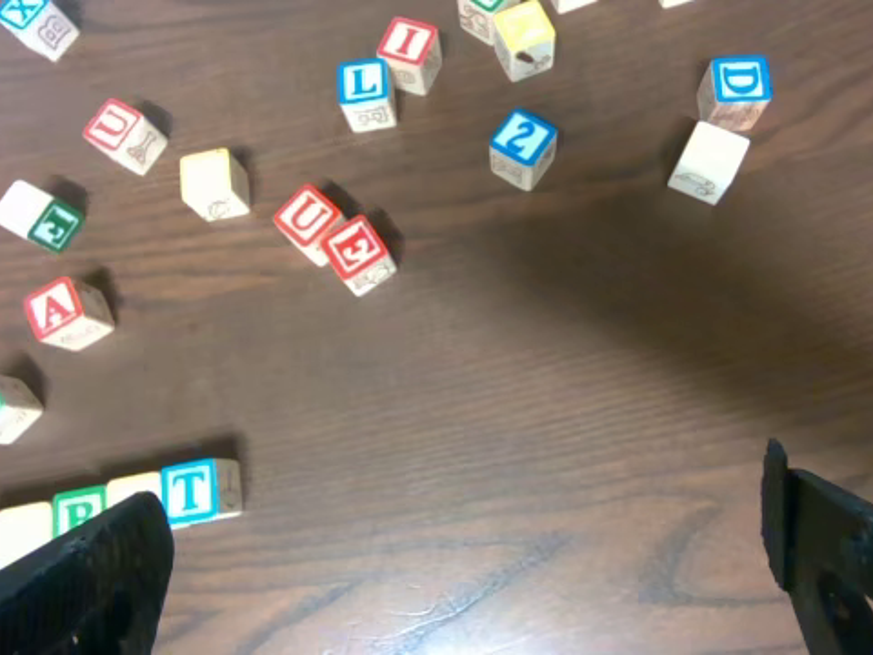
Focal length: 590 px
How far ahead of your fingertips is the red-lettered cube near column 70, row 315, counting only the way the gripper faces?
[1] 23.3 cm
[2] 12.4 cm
[1] 23.3 cm
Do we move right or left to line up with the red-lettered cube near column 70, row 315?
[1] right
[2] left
[2] left
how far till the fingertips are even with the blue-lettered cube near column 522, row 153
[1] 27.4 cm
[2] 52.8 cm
[1] 27.4 cm
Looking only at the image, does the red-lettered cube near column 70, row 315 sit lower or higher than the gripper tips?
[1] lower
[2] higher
[2] higher
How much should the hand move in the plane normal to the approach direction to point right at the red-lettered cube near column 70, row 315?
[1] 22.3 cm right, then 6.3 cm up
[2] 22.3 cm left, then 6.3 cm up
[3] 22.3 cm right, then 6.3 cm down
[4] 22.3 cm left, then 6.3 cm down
[4] 22.3 cm left, then 6.3 cm down
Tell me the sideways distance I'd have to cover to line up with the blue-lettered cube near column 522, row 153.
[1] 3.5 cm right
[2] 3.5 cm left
[1] 3.5 cm right
